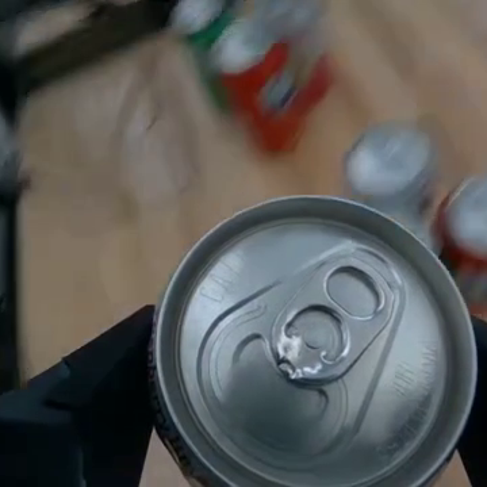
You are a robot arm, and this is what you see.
[request] If the two were slid sideways, each keeping its distance from the camera, until they overlapped in the picture, which of the green can near (x=194, y=27) or the silver-white can near (x=314, y=363) would be on top?
[reply] the silver-white can
[request] When passing the green can near (x=194, y=27) over to the silver-white can near (x=314, y=363), does the object travel rightward in the photo?
[reply] yes
[request] Which word wrongly describes where the silver-white can near (x=314, y=363) is relative to the green can near (x=194, y=27), right or left?
[reply] left
[request] If the green can near (x=194, y=27) and the silver-white can near (x=314, y=363) were towed in a line straight toward the camera, would the silver-white can near (x=314, y=363) be in front?
[reply] yes
